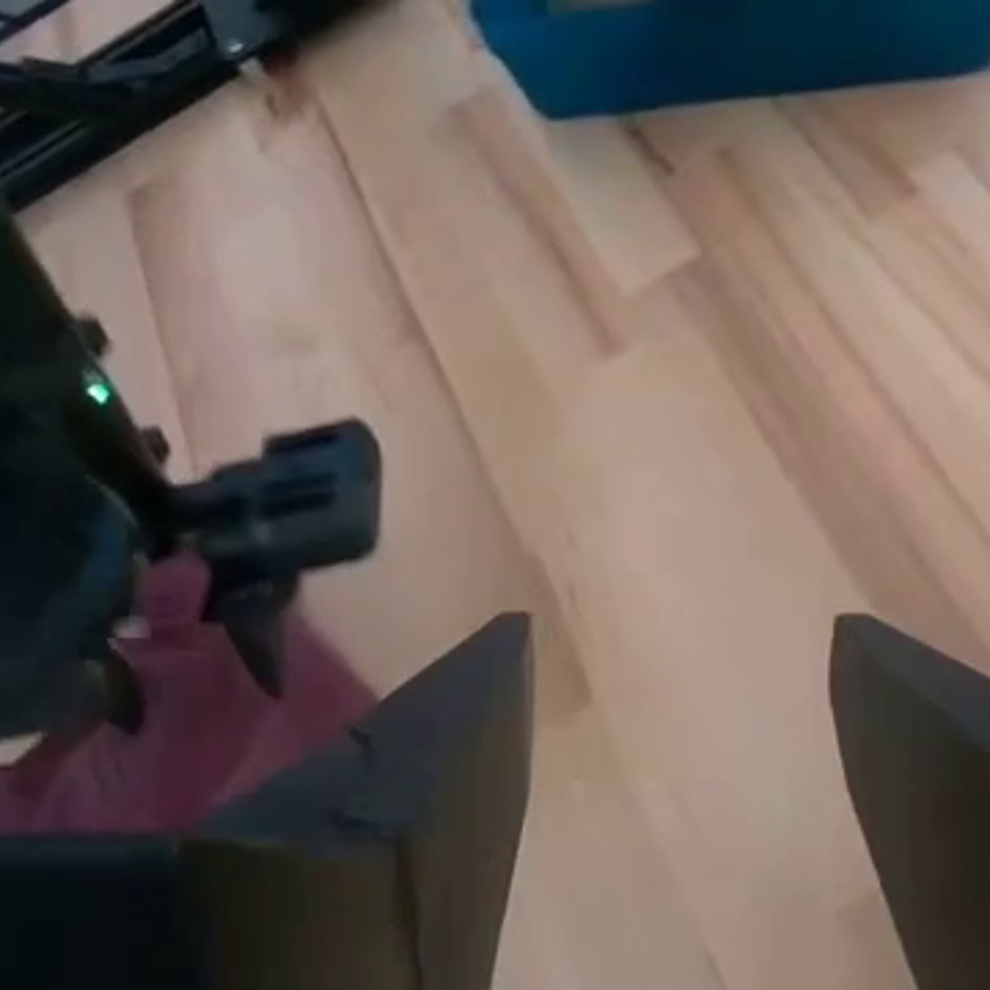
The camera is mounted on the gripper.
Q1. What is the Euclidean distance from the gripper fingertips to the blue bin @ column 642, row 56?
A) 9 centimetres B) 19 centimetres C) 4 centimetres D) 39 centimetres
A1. D)

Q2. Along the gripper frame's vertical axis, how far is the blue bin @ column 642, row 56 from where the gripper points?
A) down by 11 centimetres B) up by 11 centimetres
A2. B)

